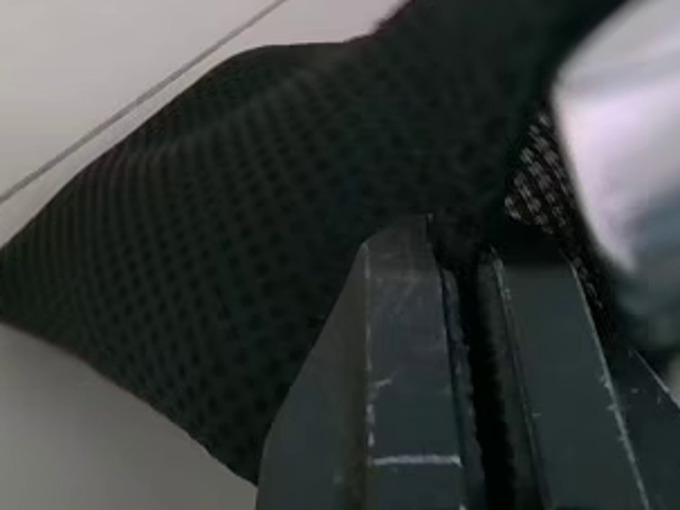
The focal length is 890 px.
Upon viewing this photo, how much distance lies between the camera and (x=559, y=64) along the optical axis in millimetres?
90

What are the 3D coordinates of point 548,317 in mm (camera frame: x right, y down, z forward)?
(17, 5, 71)

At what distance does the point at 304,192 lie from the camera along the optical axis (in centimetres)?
11.0

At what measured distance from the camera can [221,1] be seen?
23.2 cm

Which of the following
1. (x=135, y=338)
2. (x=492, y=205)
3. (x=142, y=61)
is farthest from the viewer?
(x=142, y=61)

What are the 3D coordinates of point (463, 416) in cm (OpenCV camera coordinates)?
(0.9, 1.1, 6.4)

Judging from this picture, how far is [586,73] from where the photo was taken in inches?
3.36

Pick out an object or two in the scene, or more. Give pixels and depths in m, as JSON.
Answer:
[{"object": "soft pouch", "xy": [252, 263], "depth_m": 0.113}]

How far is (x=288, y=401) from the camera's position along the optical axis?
0.067 metres

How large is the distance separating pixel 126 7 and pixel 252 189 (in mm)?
132

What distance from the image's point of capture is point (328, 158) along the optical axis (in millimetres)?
109

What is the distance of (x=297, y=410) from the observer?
6.7 centimetres

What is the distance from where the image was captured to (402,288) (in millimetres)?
75

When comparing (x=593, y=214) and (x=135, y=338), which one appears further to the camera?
(x=135, y=338)

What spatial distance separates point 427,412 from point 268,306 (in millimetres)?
48

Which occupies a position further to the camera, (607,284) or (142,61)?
(142,61)
